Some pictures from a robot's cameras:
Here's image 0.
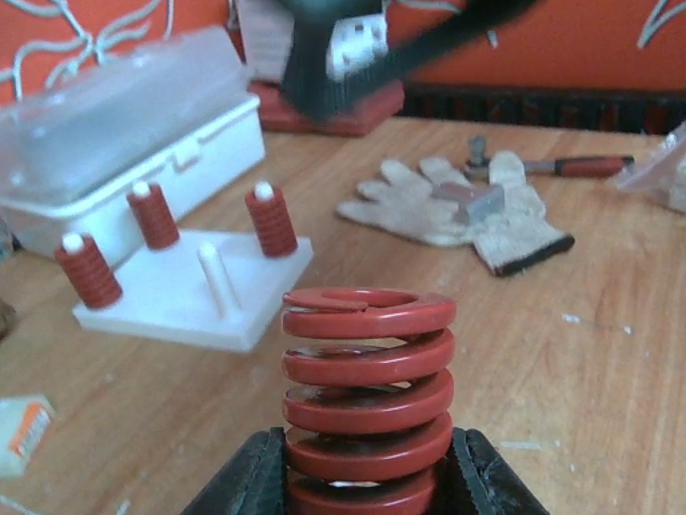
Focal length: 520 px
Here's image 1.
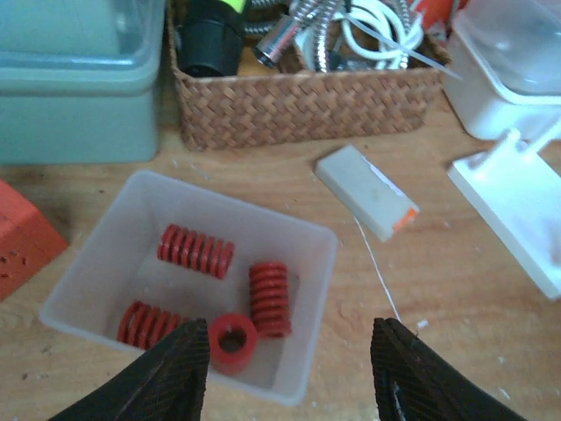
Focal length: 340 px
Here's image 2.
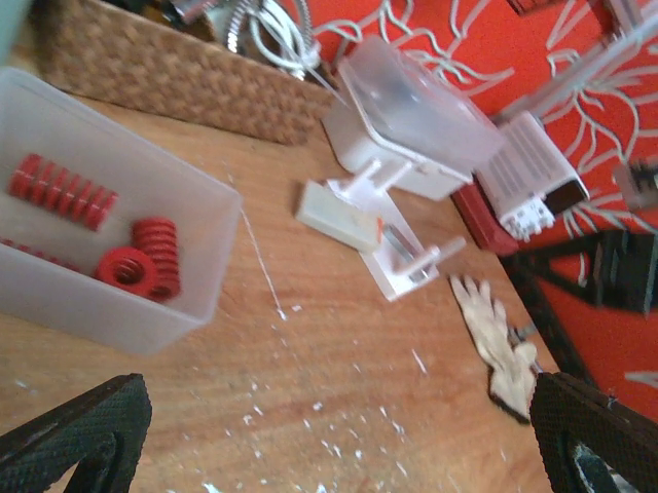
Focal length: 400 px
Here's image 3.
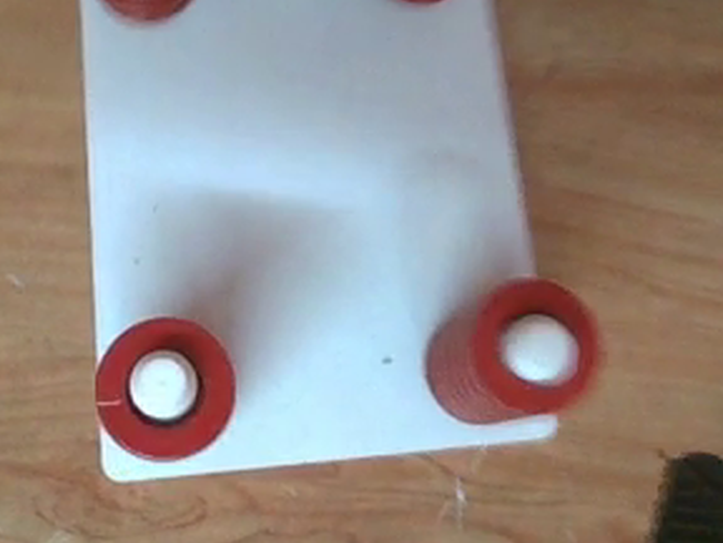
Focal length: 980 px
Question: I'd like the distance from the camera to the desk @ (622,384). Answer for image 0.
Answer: 28.2 centimetres.

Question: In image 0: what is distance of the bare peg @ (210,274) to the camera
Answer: 34.6 centimetres.

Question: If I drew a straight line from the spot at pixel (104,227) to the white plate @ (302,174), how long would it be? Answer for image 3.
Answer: 5.7 centimetres.

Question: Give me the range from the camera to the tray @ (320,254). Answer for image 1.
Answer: 24.0 centimetres.

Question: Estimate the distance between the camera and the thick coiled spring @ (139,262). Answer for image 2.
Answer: 22.1 centimetres.

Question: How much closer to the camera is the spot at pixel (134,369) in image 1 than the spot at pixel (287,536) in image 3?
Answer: 20.6 centimetres.

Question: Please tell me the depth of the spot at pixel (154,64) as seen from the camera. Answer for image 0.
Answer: 49.8 centimetres.

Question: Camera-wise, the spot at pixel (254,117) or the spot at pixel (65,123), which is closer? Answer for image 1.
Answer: The spot at pixel (65,123).

